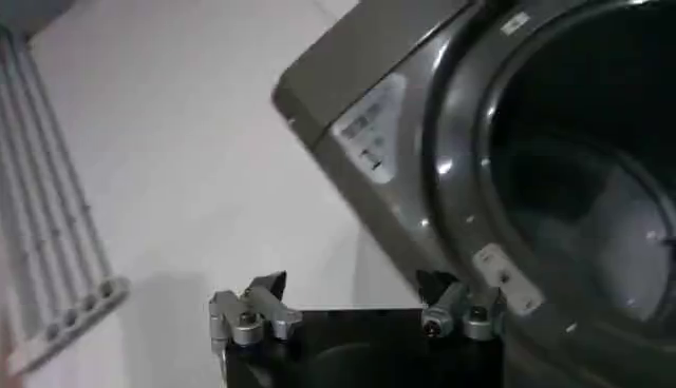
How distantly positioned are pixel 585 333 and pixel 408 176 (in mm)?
243

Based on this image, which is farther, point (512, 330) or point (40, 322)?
point (40, 322)

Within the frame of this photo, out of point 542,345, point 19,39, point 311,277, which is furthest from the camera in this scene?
point 19,39

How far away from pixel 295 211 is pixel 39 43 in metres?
2.06

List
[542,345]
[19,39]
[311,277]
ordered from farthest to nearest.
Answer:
[19,39]
[311,277]
[542,345]

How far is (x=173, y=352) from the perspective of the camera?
4.278 feet

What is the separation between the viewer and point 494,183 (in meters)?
0.40

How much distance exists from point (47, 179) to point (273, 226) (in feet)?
4.23

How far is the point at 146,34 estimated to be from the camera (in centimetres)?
191.0

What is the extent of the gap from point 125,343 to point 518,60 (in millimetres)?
1609

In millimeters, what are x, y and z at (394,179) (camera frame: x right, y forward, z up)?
(73, 436, 18)

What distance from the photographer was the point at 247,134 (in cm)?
153.6

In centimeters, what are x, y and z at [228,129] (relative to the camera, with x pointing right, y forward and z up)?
(-48.2, 156.8, 29.4)

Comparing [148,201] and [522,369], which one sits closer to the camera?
[522,369]

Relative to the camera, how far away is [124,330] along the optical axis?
4.559ft

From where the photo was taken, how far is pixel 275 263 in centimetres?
131.8

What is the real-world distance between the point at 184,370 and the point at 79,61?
1815mm

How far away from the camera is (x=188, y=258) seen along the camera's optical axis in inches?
55.60

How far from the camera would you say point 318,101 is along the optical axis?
50.1 cm

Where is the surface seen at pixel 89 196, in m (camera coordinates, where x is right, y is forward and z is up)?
(-1.176, 1.650, -0.011)

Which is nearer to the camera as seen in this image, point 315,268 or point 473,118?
point 473,118

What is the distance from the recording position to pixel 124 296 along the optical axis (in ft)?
4.70

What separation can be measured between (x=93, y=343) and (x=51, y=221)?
65.7 centimetres
